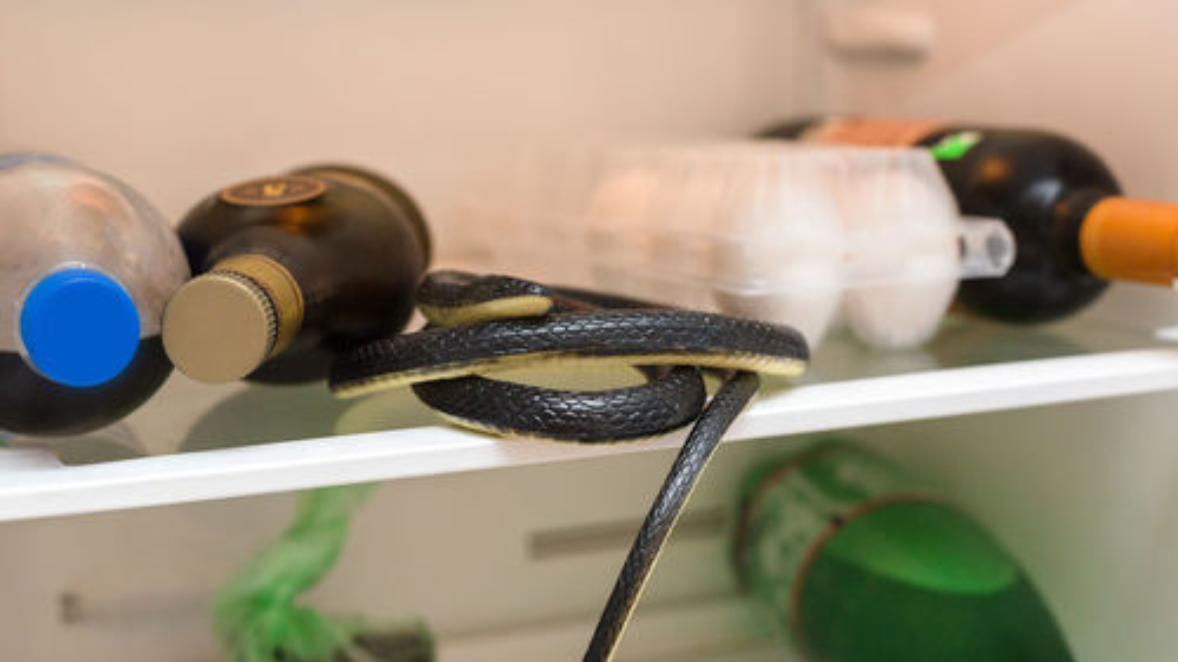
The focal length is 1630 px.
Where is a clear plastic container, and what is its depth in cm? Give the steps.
Location: (748, 232)
Edges: (465, 208), (1011, 255)
Span in pixels = sqrt((1011 - 465)**2 + (255 - 208)**2) = 548 px
True span ~ 19.3 cm
Distance = focal length * true span / span in pixels = 1630 * 19.3 / 548 = 57.4 cm
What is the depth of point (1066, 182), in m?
0.581
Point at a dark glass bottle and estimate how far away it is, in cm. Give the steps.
Location: (293, 274)
Edges: (163, 342), (418, 210)
Span in pixels = sqrt((418 - 163)**2 + (342 - 210)**2) = 287 px
True span ~ 8.9 cm
Distance = focal length * true span / span in pixels = 1630 * 8.9 / 287 = 50.5 cm
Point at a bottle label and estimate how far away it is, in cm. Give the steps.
Location: (811, 517)
Edges: (743, 576), (879, 458)
Span in pixels = sqrt((879 - 743)**2 + (576 - 458)**2) = 180 px
True span ~ 7.6 cm
Distance = focal length * true span / span in pixels = 1630 * 7.6 / 180 = 68.8 cm
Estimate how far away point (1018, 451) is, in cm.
67.3
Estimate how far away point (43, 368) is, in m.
0.444
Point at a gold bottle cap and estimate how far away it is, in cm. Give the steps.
Location: (232, 319)
Edges: (168, 356), (293, 279)
Span in pixels = sqrt((293 - 168)**2 + (356 - 279)**2) = 147 px
True span ~ 4.0 cm
Distance = focal length * true span / span in pixels = 1630 * 4.0 / 147 = 44.4 cm
